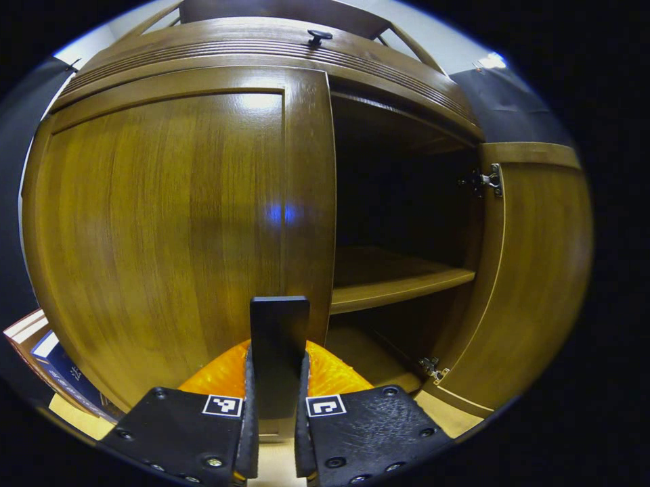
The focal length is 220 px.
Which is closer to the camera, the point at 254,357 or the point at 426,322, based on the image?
the point at 254,357

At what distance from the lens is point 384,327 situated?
19.02 inches

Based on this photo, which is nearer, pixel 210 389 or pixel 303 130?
pixel 210 389

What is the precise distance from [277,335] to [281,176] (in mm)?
103

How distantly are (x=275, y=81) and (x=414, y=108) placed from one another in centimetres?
15.4

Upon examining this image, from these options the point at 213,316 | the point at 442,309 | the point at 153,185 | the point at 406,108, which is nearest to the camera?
the point at 153,185

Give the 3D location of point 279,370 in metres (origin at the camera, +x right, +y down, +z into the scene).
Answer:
(-0.021, 0.082, 0.101)

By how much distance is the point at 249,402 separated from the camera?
6.3 centimetres

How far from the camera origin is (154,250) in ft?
0.34

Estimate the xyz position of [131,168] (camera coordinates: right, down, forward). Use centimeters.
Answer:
(-11.7, -5.6, 8.7)

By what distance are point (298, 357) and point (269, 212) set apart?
0.10 m

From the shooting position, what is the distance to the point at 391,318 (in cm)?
46.4

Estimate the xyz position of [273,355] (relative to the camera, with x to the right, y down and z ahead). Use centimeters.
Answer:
(-2.5, 7.0, 10.1)

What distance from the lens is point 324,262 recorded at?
137 millimetres

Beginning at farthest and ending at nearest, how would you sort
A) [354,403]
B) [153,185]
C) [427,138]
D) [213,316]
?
[427,138] > [213,316] > [153,185] > [354,403]

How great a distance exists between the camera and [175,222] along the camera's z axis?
0.350 ft

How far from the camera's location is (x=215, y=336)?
0.432 feet

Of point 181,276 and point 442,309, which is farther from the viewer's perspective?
point 442,309

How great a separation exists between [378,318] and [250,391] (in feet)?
1.61

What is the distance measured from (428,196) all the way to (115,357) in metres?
0.50

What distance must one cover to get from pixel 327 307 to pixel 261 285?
0.05 metres

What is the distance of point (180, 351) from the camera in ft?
0.41

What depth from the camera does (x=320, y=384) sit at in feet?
0.26
